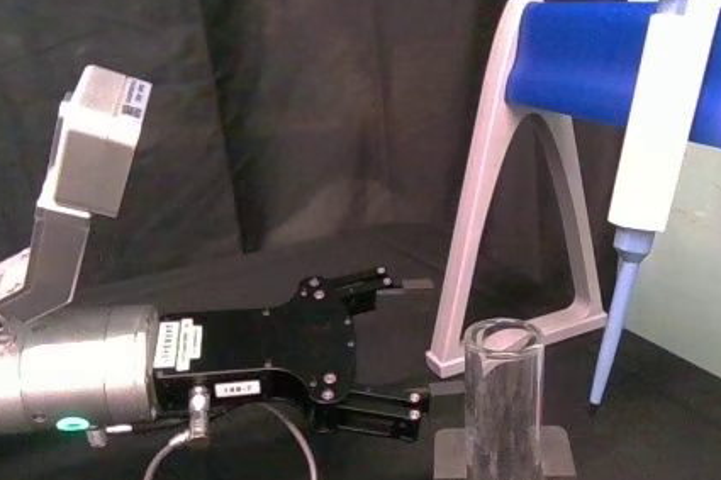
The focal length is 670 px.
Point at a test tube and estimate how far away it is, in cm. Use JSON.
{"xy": [503, 348], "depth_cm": 13.4}
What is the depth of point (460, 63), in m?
0.790
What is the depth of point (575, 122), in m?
0.857
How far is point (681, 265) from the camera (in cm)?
86.9
